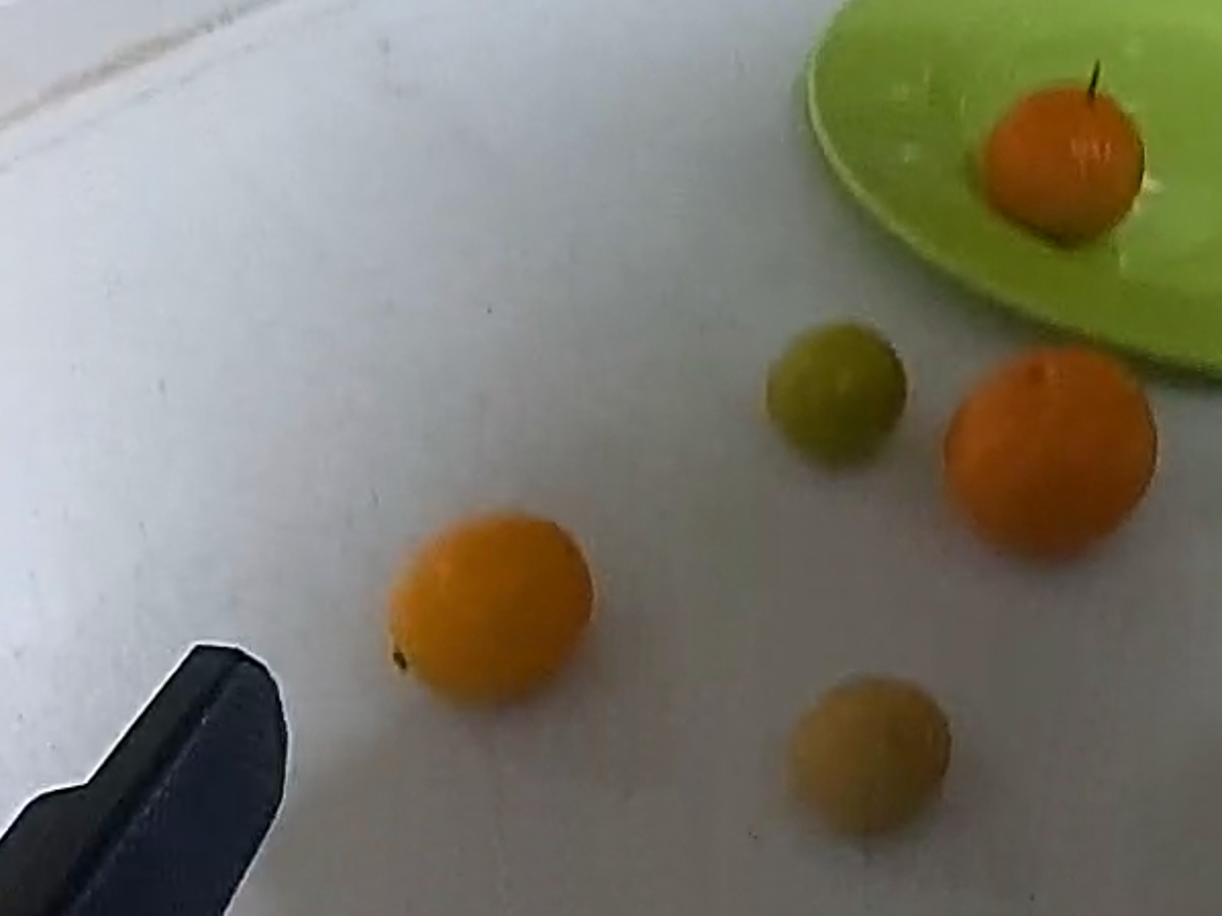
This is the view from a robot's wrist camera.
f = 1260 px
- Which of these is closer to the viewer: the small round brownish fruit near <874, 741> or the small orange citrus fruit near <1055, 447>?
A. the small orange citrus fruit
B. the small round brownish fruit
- B. the small round brownish fruit
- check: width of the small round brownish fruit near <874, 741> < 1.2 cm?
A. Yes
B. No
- B. No
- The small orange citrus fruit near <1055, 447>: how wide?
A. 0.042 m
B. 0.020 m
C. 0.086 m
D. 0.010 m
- A. 0.042 m
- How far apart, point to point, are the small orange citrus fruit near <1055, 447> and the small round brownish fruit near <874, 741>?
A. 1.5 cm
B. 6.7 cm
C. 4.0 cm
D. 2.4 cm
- B. 6.7 cm
